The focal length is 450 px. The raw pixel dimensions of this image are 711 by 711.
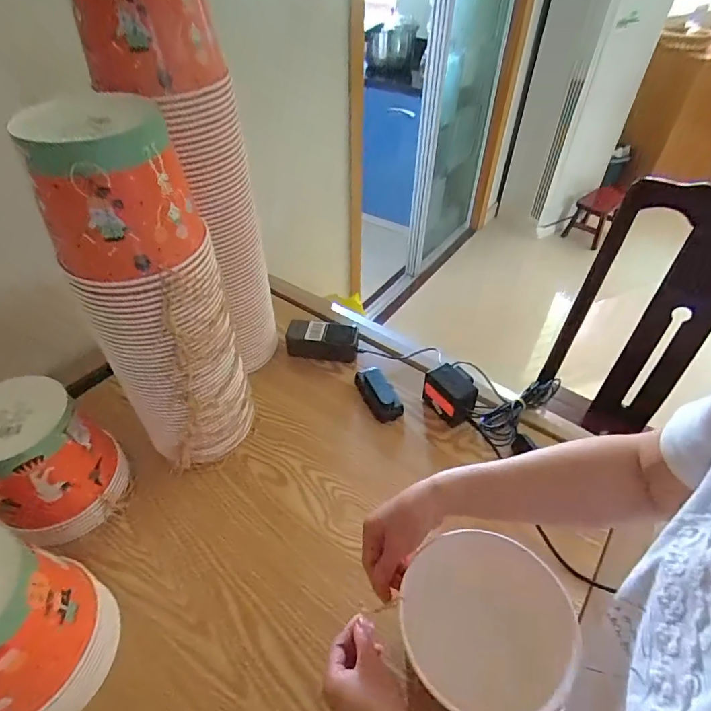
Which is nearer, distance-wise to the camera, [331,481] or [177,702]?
[177,702]

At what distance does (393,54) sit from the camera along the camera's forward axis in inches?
94.72

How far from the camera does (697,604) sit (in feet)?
0.900

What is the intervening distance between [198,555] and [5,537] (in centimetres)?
23.1

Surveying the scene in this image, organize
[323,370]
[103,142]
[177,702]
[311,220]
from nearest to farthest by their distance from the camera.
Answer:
[103,142]
[177,702]
[323,370]
[311,220]

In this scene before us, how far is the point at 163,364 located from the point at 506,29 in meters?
1.789

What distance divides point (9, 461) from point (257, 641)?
1.130 feet

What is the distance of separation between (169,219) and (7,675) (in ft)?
1.402

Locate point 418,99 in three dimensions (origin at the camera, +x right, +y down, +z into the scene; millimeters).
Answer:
(290, -1178, 2064)

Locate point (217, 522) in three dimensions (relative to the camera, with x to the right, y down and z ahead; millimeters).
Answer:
(-189, 228, 616)

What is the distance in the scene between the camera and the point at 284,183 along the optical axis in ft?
5.610

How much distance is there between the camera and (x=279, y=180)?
5.497 feet

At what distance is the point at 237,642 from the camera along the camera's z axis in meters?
0.520

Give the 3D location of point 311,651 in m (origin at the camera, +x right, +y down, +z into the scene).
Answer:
(-0.050, 0.338, 0.518)

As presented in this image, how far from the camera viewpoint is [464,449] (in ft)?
2.352

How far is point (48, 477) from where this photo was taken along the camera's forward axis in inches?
21.12

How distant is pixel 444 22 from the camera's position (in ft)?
5.538

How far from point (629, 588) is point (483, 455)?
360 millimetres

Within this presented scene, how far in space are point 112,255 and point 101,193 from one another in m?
0.061

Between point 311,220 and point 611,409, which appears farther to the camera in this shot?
point 311,220

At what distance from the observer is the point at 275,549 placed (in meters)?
0.596

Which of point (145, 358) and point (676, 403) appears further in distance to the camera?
point (676, 403)

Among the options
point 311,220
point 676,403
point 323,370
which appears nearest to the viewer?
point 323,370
